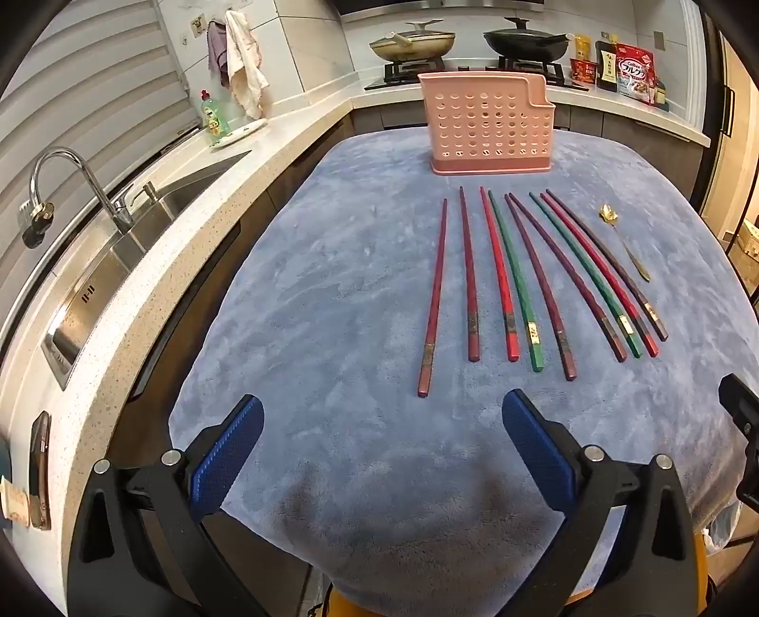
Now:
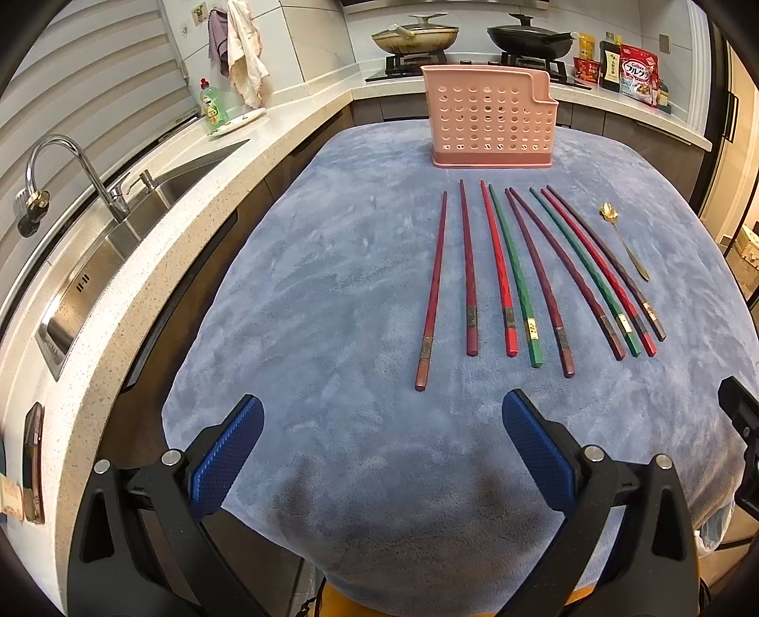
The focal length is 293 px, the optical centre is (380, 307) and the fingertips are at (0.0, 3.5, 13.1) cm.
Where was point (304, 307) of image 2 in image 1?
[308, 316]
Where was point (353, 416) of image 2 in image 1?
[357, 422]
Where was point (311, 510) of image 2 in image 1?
[316, 516]
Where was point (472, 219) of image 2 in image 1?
[472, 226]
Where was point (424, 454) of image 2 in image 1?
[427, 459]
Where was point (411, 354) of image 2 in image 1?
[413, 361]
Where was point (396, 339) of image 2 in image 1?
[398, 346]
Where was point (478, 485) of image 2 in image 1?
[481, 489]
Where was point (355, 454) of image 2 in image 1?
[359, 460]
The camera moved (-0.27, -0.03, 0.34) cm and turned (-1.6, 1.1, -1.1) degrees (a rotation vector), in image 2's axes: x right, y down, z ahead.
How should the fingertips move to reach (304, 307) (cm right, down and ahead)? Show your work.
In image 1: (308, 316)
Lens distortion: small
Corrected for the turn = (308, 316) rotated by (1.6, -1.1, 1.1) degrees = (302, 306)
Parallax in x = 302 - 304 = -2 px, too small to triangulate
Depth by eye ≈ 25.4 cm
Right of the camera ≈ -6.8 cm
Down from the camera ≈ 0.0 cm
From the fingertips = (right, down, depth) - fingertips = (-6.8, 0.0, 25.4) - (0.0, 3.5, 13.1) = (-6.8, -3.5, 12.3) cm
Would closing now pinch that exact spot? no
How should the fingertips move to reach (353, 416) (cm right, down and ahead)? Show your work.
In image 1: (357, 422)
Lens distortion: small
Corrected for the turn = (357, 422) rotated by (1.6, -1.1, 1.1) degrees = (349, 412)
Parallax in x = 349 - 353 = -4 px, too small to triangulate
Depth by eye ≈ 18.8 cm
Right of the camera ≈ -1.8 cm
Down from the camera ≈ 7.4 cm
From the fingertips = (right, down, depth) - fingertips = (-1.8, 7.4, 18.8) - (0.0, 3.5, 13.1) = (-1.8, 3.9, 5.7) cm
Would closing now pinch that exact spot? no
